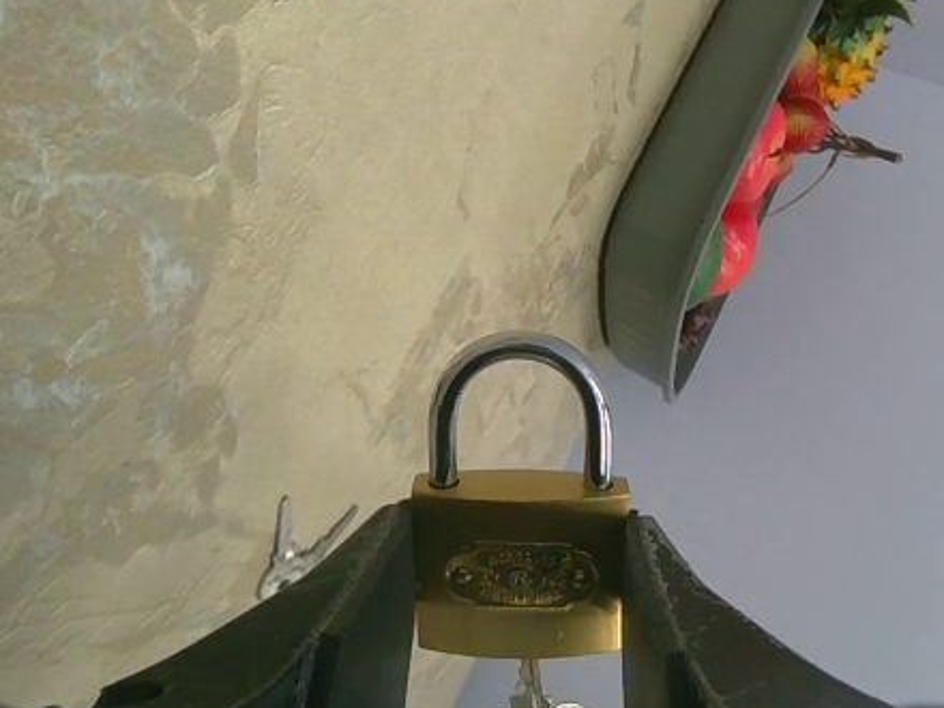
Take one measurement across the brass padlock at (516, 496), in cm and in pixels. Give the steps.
Actual size ≈ 3.6 cm
Edges: (413, 496), (629, 496)
Apparent size = 629 - 413 = 216 px
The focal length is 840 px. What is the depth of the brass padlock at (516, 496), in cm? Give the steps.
Distance from the camera = focal length * actual size / apparent size = 840 * 3.6 / 216 = 14.0 cm
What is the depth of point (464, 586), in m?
0.143
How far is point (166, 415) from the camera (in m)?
0.203
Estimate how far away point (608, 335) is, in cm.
61.5
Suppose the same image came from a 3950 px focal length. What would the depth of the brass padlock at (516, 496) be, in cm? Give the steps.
Distance from the camera = focal length * actual size / apparent size = 3950 * 3.6 / 216 = 65.8 cm
